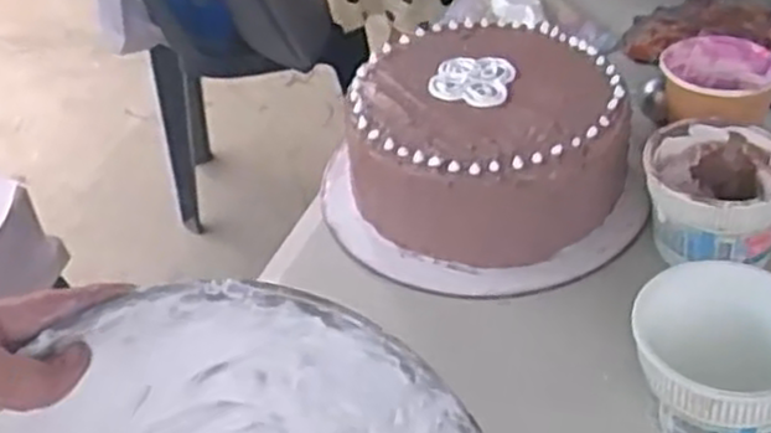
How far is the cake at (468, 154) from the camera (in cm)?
67.1
